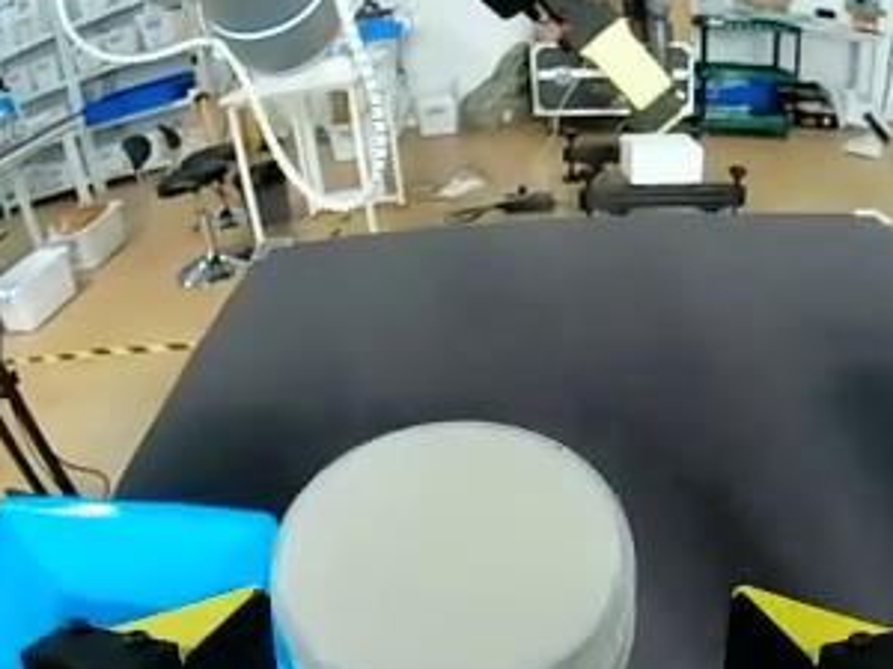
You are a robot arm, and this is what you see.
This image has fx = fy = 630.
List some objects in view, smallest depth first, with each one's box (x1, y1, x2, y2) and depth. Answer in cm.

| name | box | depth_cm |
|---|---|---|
| black stool | [155, 143, 250, 288] | 214.5 |
| white box | [619, 134, 705, 184] | 232.6 |
| white box | [63, 199, 125, 271] | 246.4 |
| white box | [92, 21, 143, 56] | 295.1 |
| blue plastic bin | [80, 71, 196, 125] | 311.5 |
| white box | [414, 92, 458, 137] | 368.5 |

